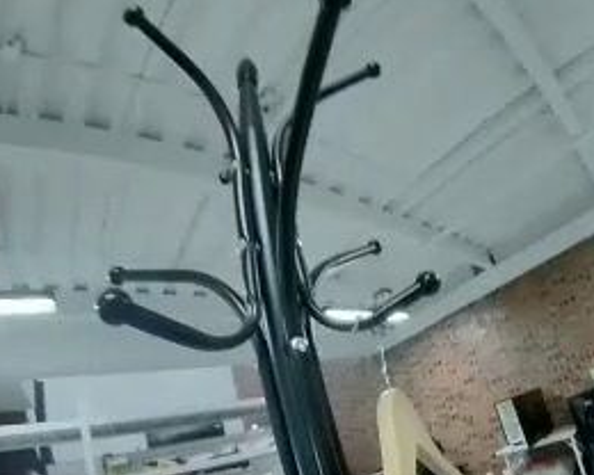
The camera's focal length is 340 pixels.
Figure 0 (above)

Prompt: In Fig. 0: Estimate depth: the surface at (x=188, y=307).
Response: That's 10.1 feet.

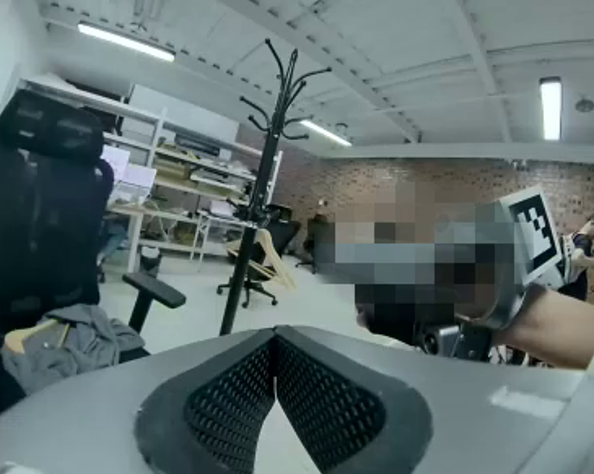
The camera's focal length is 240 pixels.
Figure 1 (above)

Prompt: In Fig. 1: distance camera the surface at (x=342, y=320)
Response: 9.0 feet from the camera.

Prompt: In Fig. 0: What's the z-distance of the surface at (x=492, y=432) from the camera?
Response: Roughly 9.4 feet from the viewpoint.

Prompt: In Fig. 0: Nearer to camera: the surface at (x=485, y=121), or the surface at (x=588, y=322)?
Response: The surface at (x=485, y=121), by the look of it.

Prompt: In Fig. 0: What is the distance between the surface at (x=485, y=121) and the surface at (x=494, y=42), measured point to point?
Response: Looks like 1.9 feet.

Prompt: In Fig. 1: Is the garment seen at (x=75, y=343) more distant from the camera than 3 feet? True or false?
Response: False

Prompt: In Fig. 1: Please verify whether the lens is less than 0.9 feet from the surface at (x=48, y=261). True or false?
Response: False

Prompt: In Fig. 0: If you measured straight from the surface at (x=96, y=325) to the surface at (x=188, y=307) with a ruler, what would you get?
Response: approx 2.5 feet

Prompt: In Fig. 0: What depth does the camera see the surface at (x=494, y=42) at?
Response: Around 5.2 feet.

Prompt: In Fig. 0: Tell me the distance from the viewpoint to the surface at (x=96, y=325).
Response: It's roughly 9.3 feet from the lens.

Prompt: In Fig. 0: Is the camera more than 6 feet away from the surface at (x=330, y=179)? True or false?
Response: True

